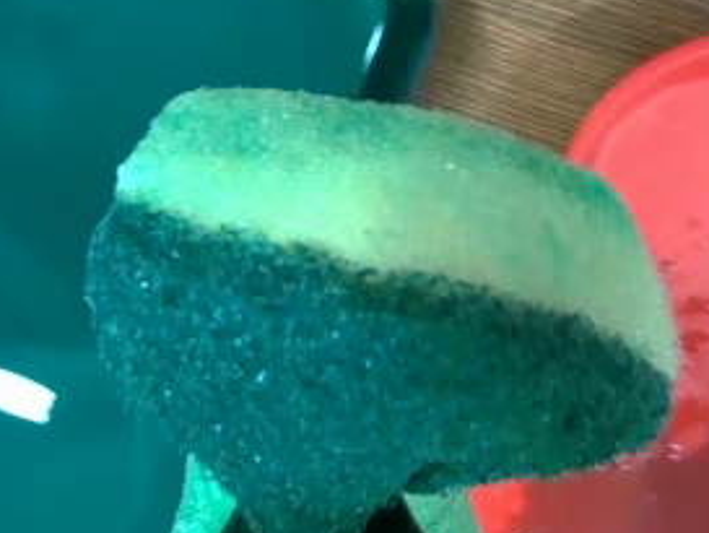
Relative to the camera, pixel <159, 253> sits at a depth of 2.6 in.
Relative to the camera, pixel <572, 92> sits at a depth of 9.6 in.
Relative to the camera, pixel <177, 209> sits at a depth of 2.6 in.
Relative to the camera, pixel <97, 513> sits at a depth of 11.2 in.
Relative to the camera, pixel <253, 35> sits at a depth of 9.0 in.
